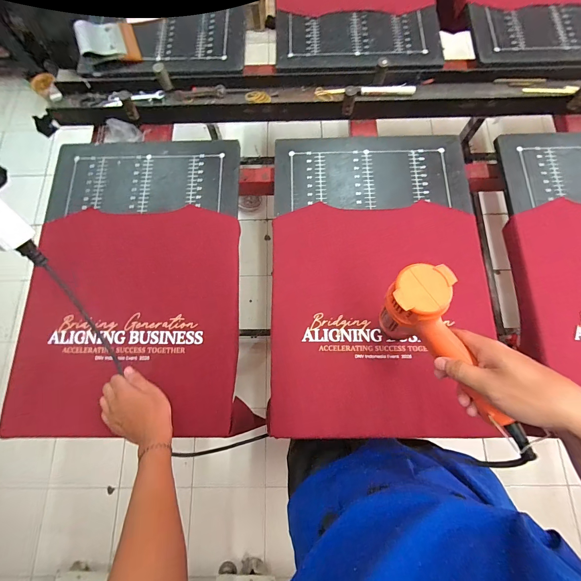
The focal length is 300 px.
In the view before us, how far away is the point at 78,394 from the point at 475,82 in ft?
3.780

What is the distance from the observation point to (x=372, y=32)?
742 millimetres

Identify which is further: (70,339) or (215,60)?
(215,60)

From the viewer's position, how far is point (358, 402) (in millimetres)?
527

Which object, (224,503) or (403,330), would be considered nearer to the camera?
(403,330)

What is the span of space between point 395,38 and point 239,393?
1.299m

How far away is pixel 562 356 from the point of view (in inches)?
21.15

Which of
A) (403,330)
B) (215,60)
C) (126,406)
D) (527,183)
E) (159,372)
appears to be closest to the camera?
(403,330)

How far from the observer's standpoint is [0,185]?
5.798 ft

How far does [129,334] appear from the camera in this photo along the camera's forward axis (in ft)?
1.826

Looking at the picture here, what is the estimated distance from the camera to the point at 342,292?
1.874 feet

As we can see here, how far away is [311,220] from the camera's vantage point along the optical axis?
0.608 m

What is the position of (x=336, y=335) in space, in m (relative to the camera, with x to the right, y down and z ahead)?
(0.083, 0.082, 0.543)

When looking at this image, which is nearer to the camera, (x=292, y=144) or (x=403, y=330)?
(x=403, y=330)

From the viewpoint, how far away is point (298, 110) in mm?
690

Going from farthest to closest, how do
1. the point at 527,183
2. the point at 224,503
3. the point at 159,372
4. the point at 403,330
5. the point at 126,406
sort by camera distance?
the point at 224,503, the point at 527,183, the point at 159,372, the point at 126,406, the point at 403,330

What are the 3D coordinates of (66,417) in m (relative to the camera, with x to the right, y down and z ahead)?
(-0.484, 0.275, 0.645)

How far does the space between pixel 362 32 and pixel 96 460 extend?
6.835 ft

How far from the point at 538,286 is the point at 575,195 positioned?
0.763ft

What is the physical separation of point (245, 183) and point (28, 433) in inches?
26.19

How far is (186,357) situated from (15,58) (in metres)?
2.391

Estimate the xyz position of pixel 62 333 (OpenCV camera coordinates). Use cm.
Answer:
(-42.6, 8.1, 55.8)

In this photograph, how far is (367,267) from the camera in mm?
581
